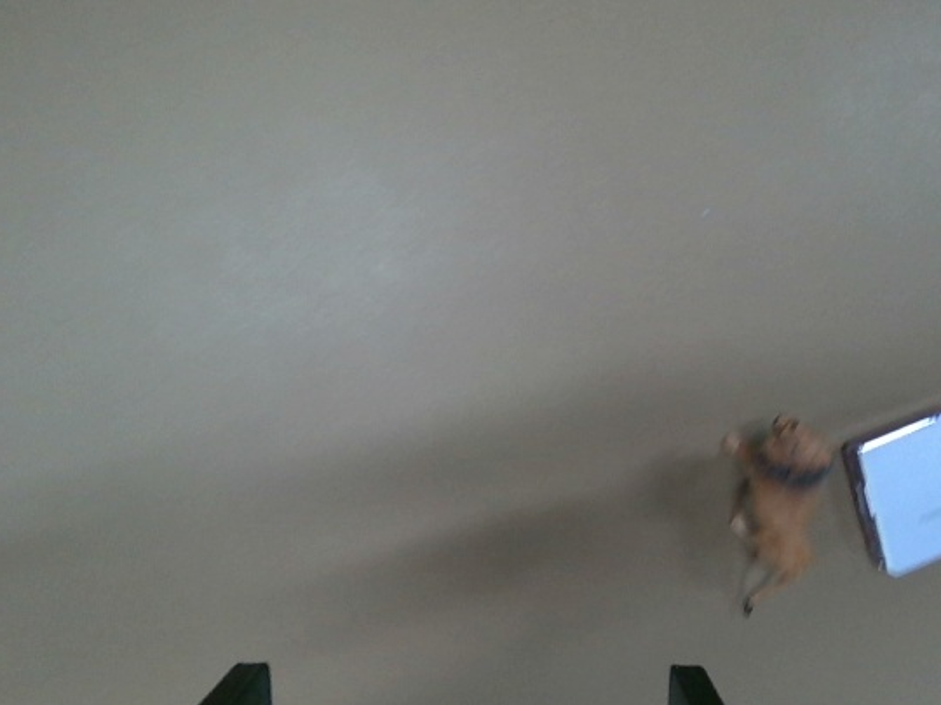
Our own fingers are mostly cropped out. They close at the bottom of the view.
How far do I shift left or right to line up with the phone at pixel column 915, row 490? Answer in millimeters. Right 255 mm
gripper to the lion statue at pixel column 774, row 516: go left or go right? Right
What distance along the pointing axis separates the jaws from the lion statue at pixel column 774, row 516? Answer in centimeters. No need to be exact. 23 cm
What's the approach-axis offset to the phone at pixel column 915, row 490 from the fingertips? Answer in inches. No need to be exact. 10 in
